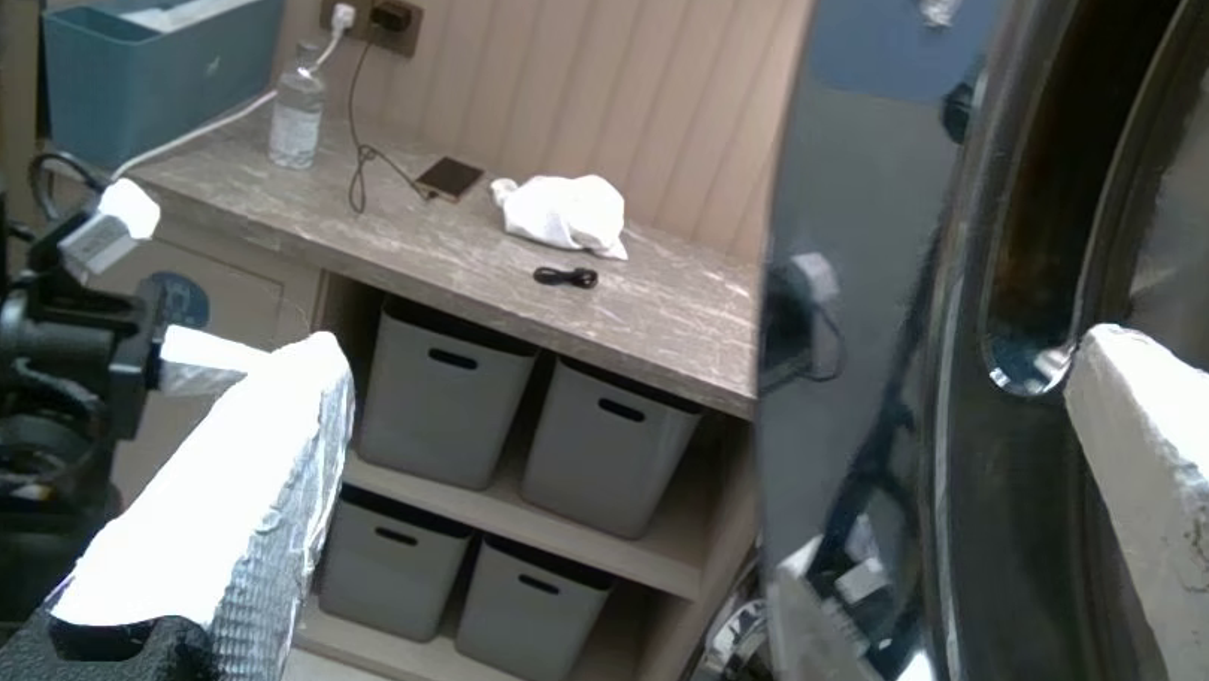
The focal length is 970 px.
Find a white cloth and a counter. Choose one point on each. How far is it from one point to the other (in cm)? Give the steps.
White cloth: pixel (566, 212), depth ≈ 158.6 cm
Counter: pixel (509, 260), depth ≈ 149.8 cm
Offset in the image plane ≈ 12.2 cm
Depth offset = 158.6 - 149.8 = 8.8 cm
Distance = √(offset in the image plane² + depth offset²) = √(12.2² + 8.8²) = 15.0 cm
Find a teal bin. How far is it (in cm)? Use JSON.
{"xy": [158, 58], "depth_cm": 129.7}
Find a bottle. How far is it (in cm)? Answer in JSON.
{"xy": [294, 111], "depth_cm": 145.0}
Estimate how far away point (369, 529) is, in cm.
172.8
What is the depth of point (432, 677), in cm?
183.2
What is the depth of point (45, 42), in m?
1.226
